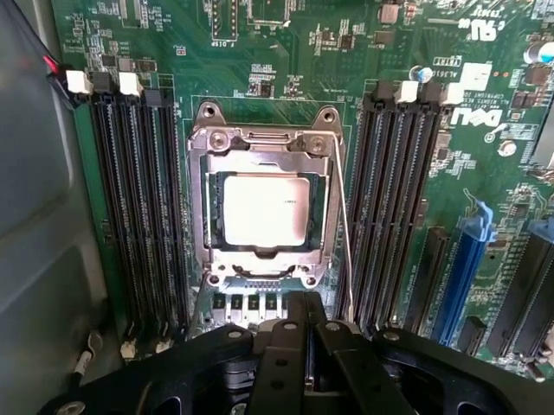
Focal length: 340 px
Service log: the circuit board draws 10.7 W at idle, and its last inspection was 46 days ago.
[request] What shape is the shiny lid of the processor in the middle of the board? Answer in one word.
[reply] Square
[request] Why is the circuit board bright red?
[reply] The circuit board isn't red; it's green.
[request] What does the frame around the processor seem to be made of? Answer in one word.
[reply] Metal
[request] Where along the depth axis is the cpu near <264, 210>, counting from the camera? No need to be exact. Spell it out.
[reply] Seventeen centimetres.
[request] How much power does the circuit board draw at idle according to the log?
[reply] The circuit board draws 10.7 W at idle.
